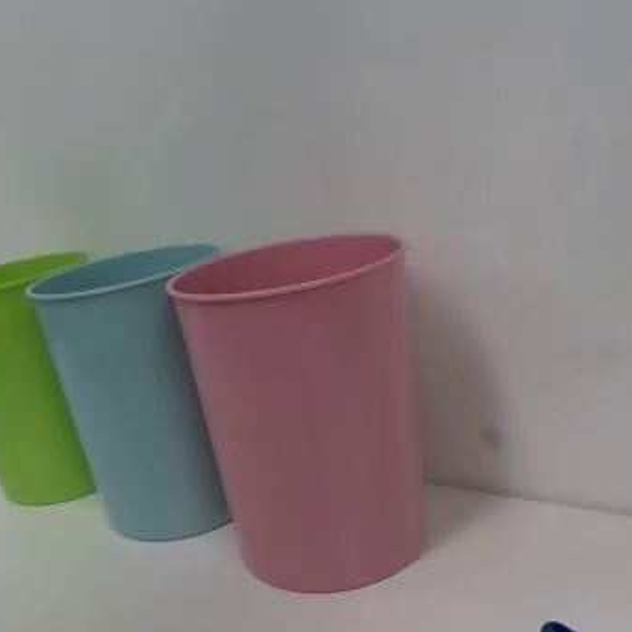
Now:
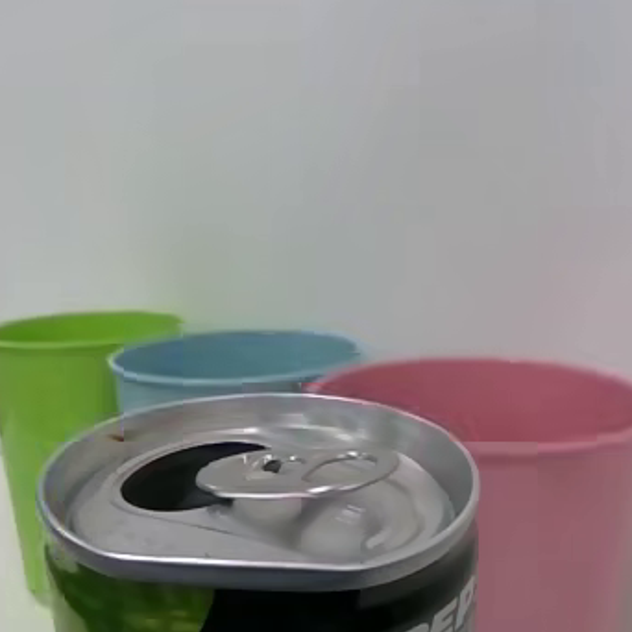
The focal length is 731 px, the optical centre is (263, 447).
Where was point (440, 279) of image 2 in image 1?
[268, 184]
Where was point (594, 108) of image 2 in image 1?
[342, 36]
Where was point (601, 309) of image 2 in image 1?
[378, 186]
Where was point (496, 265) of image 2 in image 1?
[303, 166]
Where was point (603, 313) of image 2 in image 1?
[380, 189]
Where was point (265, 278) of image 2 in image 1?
[143, 207]
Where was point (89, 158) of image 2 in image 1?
out of view
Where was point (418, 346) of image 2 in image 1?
[264, 239]
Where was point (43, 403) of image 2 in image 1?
out of view
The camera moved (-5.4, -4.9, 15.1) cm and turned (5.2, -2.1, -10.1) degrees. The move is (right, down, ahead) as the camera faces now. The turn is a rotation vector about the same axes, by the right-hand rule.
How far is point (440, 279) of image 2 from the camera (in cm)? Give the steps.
In image 1: (268, 184)
Lens distortion: small
Corrected for the turn = (268, 184) rotated by (-5.2, 2.1, 10.1) degrees = (333, 263)
Disparity in x = 333 - 440 = -107 px
Pixels from centre = 333 - 263 = 70 px
Depth = (focal length · move right - pixels from centre · move ahead) / disparity = (731 · (-5.4) - 70 · 15.1) / (-107) = (-3947.4 - 1057) / (-107) = -5004.4 / (-107) = 46.8 cm
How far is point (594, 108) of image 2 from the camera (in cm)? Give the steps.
In image 1: (342, 36)
Lens distortion: small
Corrected for the turn = (342, 36) rotated by (-5.2, 2.1, 10.1) degrees = (428, 138)
Disparity in x = 428 - 594 = -166 px
Pixels from centre = 428 - 263 = 165 px
Depth = (focal length · move right - pixels from centre · move ahead) / disparity = (731 · (-5.4) - 165 · 15.1) / (-166) = (-3947.4 - 2491.5) / (-166) = -6438.9 / (-166) = 38.8 cm
